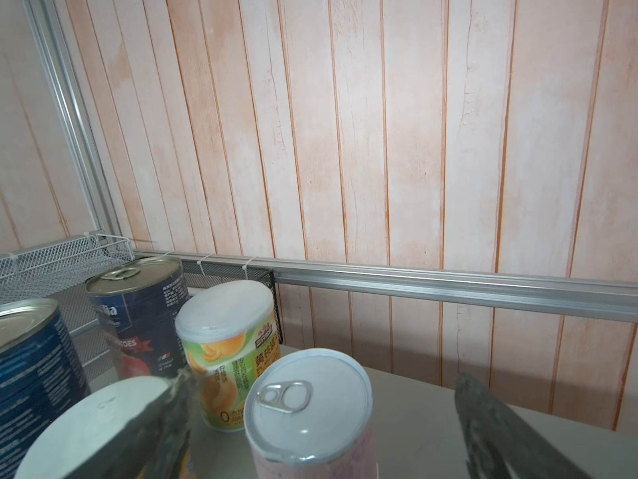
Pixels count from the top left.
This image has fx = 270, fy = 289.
Please report the distance between the lens and the pink can at 311,408. Answer in cm. Answer: 15.3
Which of the spot at pixel 241,20 or the spot at pixel 123,36 is the shorter distance from the camera? Answer: spot at pixel 241,20
How far away does the spot at pixel 367,242 sit from the point where this was shot? Answer in cm. Answer: 41.2
When you look at this picture and think about how far things are from the camera, which would you say is nearer, the spot at pixel 28,224 or the spot at pixel 476,298? Answer: spot at pixel 476,298
Give the depth of the spot at pixel 523,117 relative to the camera. Answer in cm. Answer: 29.2
what depth is the spot at pixel 615,467 at
Answer in cm. Answer: 16.2
What is the direct line distance between the spot at pixel 123,36 and the pink can at 311,408? Answer in cm. Answer: 64.8
Tell me how far it is between the spot at pixel 241,20 and the spot at pixel 615,467. Answer in cm. Answer: 57.6
